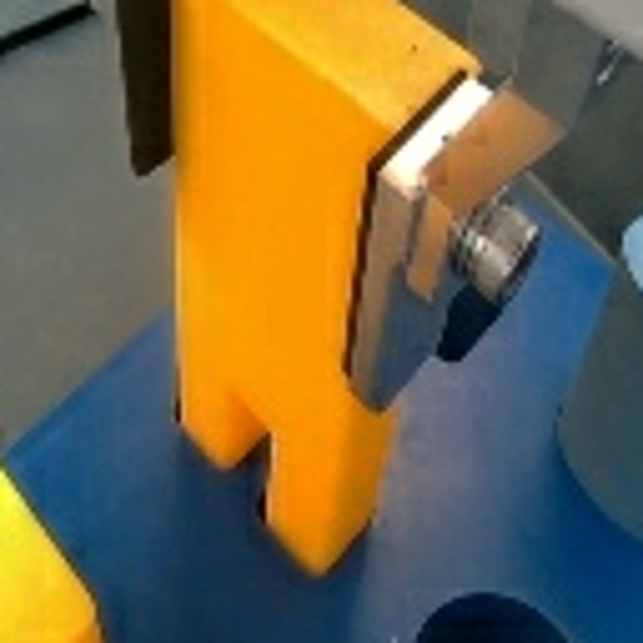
**Question:** What's the depth to the surface at (263, 138)? No need to be exact.
**Answer:** 5 inches

**Question:** distance from camera to the surface at (414, 57)? No need to be exact.
**Answer:** 5 inches

**Question:** Of the surface at (534, 173) and the surface at (359, 484), which has the smaller depth?
**Answer:** the surface at (359, 484)

**Question:** Let me know the depth of the surface at (67, 293). No need to be exact.
**Answer:** 12 inches

**Question:** From this vantage point, how far off is the surface at (82, 77)? No need to be exact.
**Answer:** 15 inches

**Question:** If I'm looking through this camera, how far away is the surface at (243, 102)? No need to be exact.
**Answer:** 5 inches

